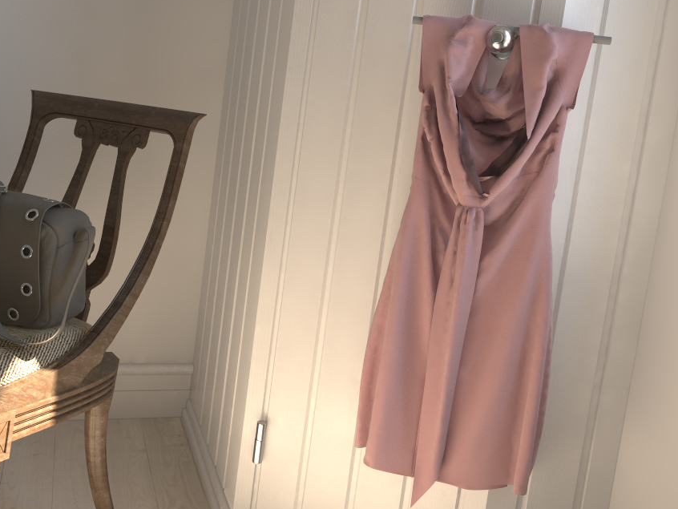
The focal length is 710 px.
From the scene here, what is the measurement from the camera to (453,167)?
46.8 inches

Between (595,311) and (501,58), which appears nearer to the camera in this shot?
(501,58)

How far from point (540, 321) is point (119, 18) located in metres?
1.31

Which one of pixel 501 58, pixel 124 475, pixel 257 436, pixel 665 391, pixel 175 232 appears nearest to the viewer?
pixel 501 58

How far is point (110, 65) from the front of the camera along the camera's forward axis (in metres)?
1.83

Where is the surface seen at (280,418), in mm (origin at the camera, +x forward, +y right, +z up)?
(1485, -121, -332)

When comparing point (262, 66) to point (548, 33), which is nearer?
point (548, 33)

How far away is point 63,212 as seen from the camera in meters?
1.25

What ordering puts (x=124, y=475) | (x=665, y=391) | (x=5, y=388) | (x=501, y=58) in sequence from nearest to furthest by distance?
(x=5, y=388) → (x=501, y=58) → (x=665, y=391) → (x=124, y=475)

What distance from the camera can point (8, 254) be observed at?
3.98 ft

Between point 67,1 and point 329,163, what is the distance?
910mm

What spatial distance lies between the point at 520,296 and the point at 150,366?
1199mm

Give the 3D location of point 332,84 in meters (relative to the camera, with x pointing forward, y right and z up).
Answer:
(1.35, -0.01, 0.33)

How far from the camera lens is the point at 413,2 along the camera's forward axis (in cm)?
126

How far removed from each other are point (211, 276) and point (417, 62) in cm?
91

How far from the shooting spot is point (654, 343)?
1336 mm

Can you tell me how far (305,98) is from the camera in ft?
4.52

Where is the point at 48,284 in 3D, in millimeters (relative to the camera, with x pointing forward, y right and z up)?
(1220, -498, -51)

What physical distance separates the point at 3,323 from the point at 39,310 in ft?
0.27

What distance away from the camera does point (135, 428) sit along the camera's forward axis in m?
2.00

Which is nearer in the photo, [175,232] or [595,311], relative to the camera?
[595,311]

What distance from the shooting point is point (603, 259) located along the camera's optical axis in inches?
51.2

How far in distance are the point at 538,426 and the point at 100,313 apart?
1.23 meters
